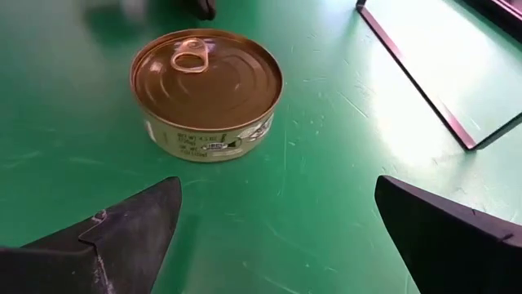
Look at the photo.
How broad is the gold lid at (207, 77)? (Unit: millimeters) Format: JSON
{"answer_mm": 87}
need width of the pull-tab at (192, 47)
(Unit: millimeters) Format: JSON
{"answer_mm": 20}
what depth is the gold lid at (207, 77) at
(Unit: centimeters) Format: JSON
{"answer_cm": 15.7}
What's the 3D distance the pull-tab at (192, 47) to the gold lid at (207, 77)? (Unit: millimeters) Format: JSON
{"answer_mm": 26}
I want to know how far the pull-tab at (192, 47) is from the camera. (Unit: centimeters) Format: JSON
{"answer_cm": 16.7}
